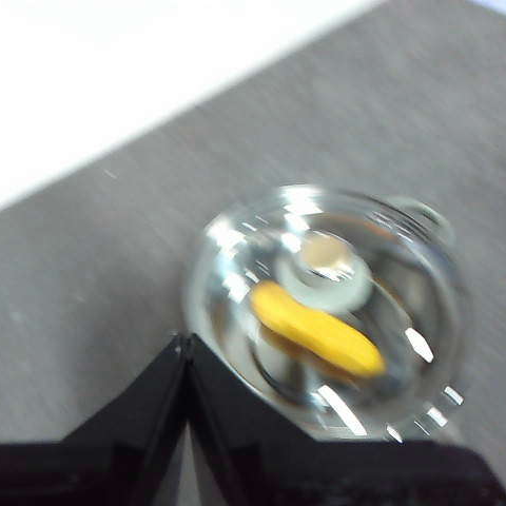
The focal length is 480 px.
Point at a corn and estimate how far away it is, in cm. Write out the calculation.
Location: (317, 330)
Opposite edges: (251, 294), (384, 370)
Size in the image = √((384 - 251)² + (370 - 294)²) = 153 px
Physical size ≈ 14.5 cm
Distance = focal length × physical size / size in the image = 480 × 14.5 / 153 = 45.5 cm
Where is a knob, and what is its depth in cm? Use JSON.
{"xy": [325, 269], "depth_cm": 36.7}
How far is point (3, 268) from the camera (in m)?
0.668
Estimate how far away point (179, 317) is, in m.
0.582
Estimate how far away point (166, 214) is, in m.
0.682
